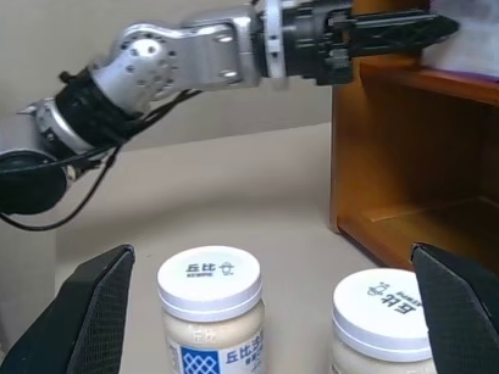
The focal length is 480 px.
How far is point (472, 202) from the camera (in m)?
0.451
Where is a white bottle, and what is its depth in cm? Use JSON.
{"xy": [209, 283], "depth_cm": 23.9}
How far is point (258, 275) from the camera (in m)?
0.242
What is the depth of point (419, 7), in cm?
37.2
